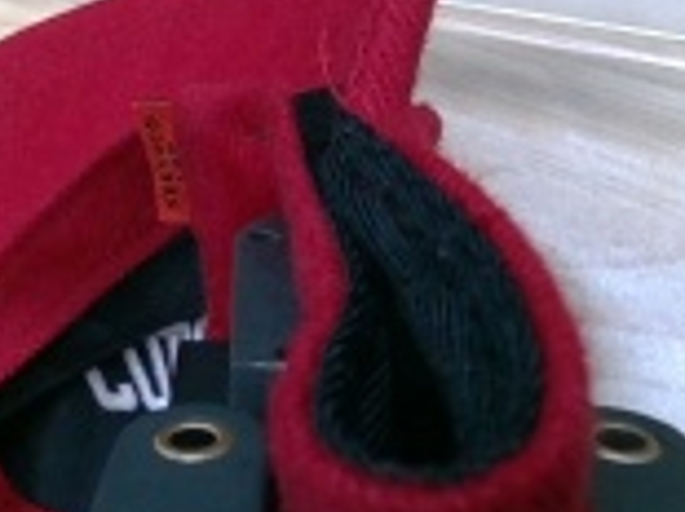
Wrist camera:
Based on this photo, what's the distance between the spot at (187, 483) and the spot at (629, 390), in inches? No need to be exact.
around 5 inches

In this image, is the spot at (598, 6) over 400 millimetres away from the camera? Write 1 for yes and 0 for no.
0

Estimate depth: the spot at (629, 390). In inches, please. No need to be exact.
around 8 inches

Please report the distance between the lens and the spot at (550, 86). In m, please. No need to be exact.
around 0.24 metres

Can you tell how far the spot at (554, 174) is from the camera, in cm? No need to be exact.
around 23 centimetres

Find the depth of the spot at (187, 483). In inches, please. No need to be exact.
around 3 inches

